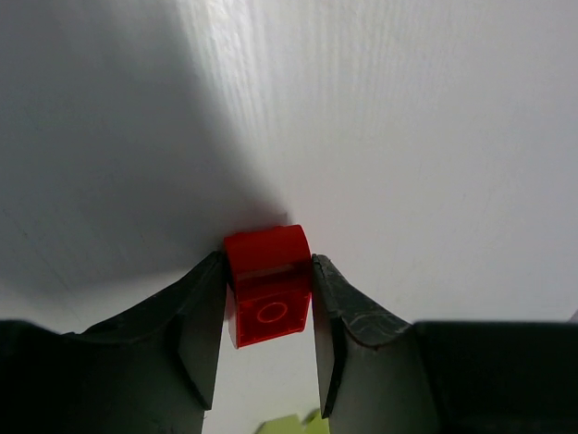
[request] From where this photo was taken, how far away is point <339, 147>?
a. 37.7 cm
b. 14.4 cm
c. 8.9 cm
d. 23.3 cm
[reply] b
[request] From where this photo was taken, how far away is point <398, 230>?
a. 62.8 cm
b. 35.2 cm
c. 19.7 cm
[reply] c
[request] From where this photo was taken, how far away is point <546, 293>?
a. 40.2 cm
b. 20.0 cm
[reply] a
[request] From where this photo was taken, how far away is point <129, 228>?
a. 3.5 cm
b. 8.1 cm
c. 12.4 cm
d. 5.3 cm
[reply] c
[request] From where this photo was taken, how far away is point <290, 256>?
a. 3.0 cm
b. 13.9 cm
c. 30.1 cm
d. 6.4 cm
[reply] b
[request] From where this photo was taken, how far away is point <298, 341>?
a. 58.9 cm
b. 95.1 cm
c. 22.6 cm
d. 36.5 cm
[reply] c
